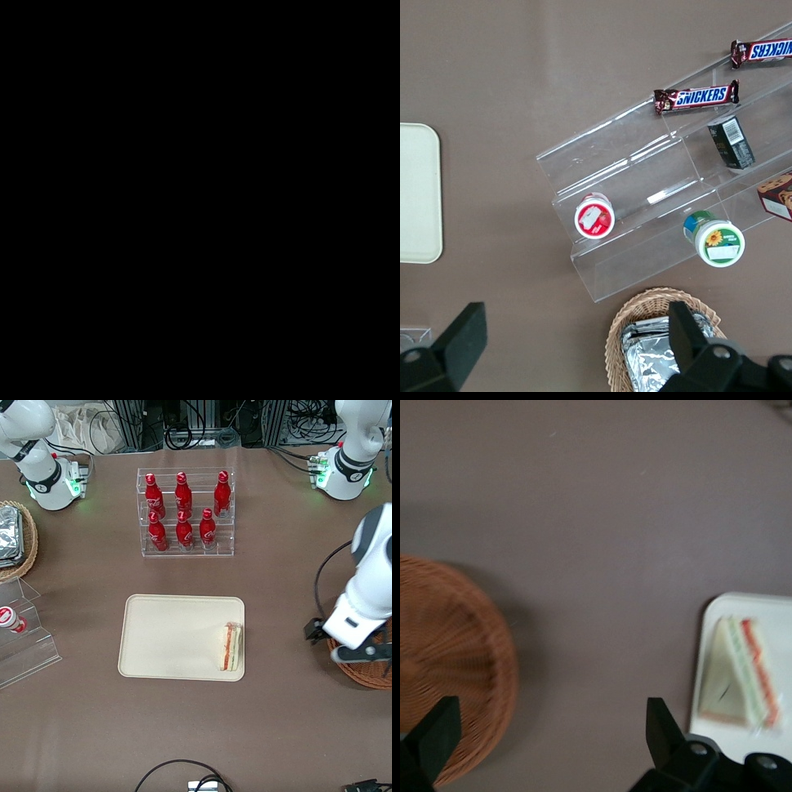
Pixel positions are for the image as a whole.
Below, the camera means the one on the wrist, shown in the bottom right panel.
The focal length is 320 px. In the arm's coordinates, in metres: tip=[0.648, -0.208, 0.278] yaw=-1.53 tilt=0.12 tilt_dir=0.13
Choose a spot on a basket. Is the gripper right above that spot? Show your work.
Basket: at (405, 661)
Where the gripper would land: (571, 629)
Error right in the picture ≈ -0.224 m
Error up in the picture ≈ -0.039 m
Picture right, in the arm's axes = (cos(yaw), sin(yaw)) = (cos(-1.53), sin(-1.53)) = (0.041, -0.999)
Picture up, in the arm's axes = (-sin(yaw), cos(yaw)) = (0.999, 0.041)
Move = error right · picture right + error up · picture up = -0.224 · (0.041, -0.999) + (-0.039) · (0.999, 0.041) = (-0.048, 0.222) m
Target = tip + move = (0.648, -0.208) + (-0.048, 0.222) = (0.600, 0.014) m
Distance to move = √((-0.048)² + 0.222²) = 0.227 m
Lined up (within 0.02 m)? 0.227 ≥ 0.02, so no
